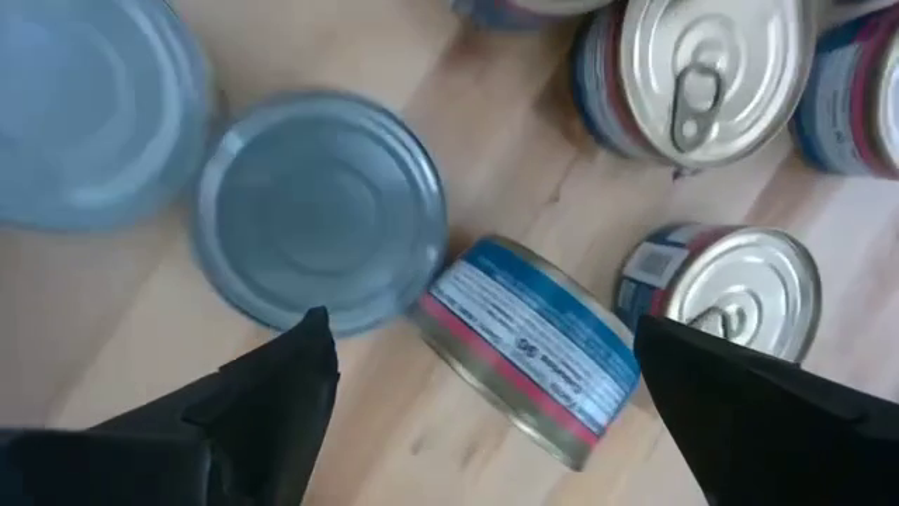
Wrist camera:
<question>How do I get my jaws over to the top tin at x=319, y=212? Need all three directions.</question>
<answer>0.055 m to the left, then 0.017 m up, then 0.047 m forward.</answer>
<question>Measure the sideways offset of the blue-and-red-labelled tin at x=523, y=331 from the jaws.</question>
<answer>0.010 m to the right.</answer>
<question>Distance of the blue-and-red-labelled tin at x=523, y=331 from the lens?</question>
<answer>Around 0.137 m.</answer>
